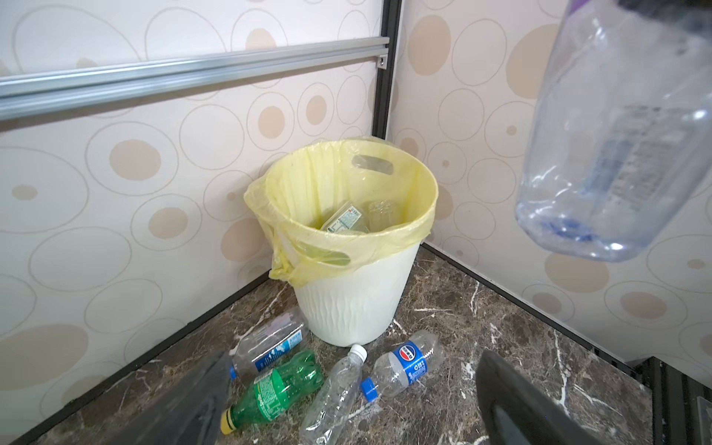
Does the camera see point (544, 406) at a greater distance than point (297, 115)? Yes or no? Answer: no
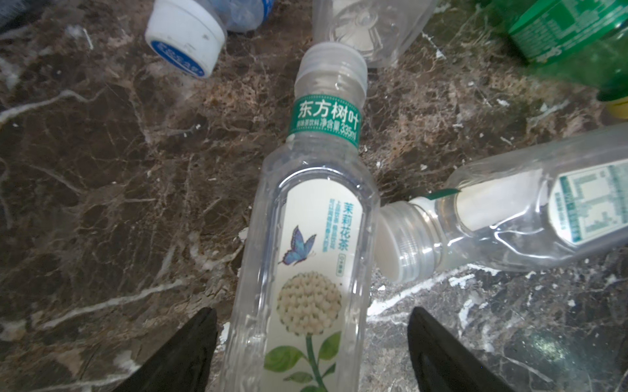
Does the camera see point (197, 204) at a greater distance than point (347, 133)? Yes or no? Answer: yes
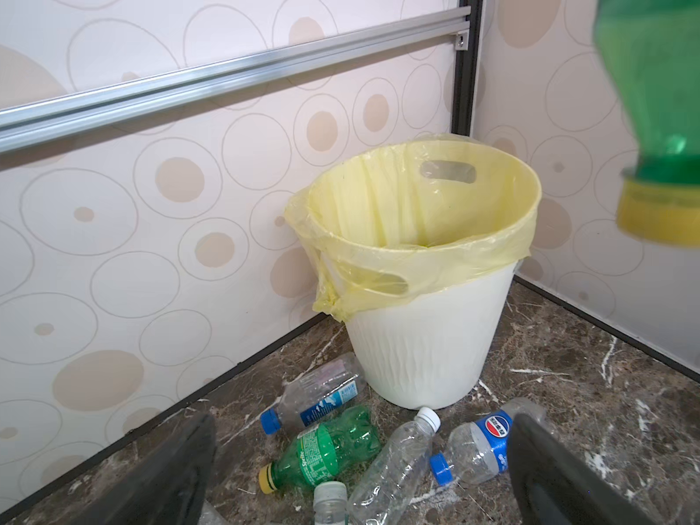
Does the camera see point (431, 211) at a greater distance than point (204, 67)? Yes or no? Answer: yes
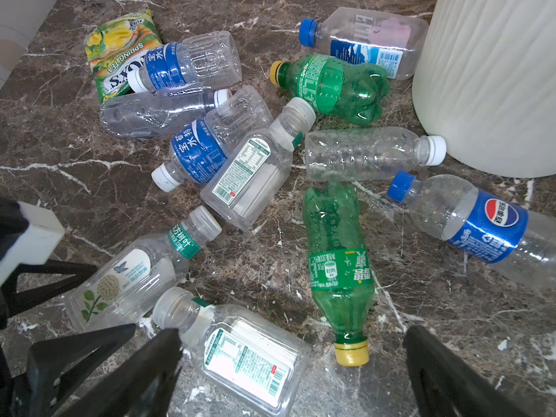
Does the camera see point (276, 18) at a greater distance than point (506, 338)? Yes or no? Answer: yes
